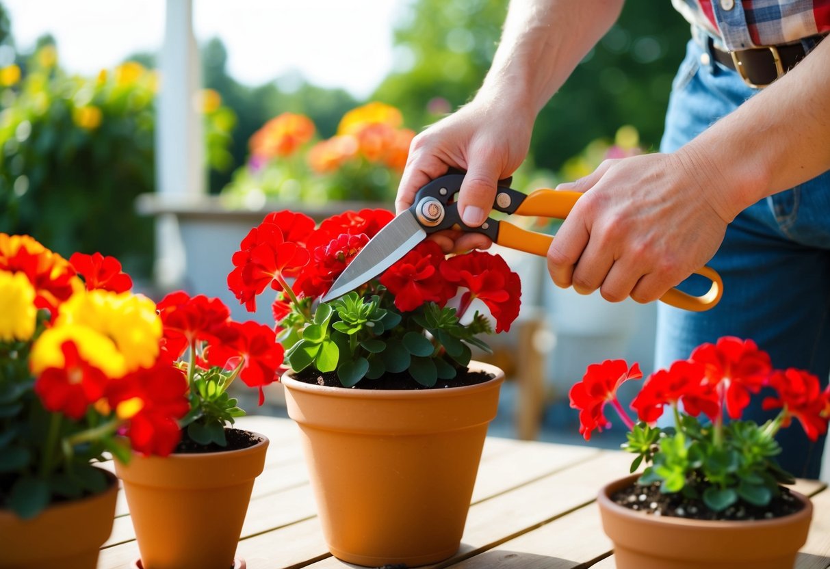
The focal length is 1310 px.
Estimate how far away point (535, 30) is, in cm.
100.4
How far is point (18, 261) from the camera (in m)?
0.74
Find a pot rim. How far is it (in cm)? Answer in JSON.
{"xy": [399, 392], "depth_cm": 79.0}
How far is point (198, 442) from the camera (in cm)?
74.2
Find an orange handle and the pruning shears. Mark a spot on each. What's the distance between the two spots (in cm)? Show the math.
Orange handle: pixel (670, 298), depth ≈ 90.0 cm
Pruning shears: pixel (505, 234), depth ≈ 89.3 cm
Gap across the image ≈ 12.2 cm
Depth gap = 90.0 - 89.3 = 0.7 cm
Total distance = sqrt(gap across the image^2 + depth gap^2) = sqrt(12.2^2 + 0.7^2) = 12.2 cm
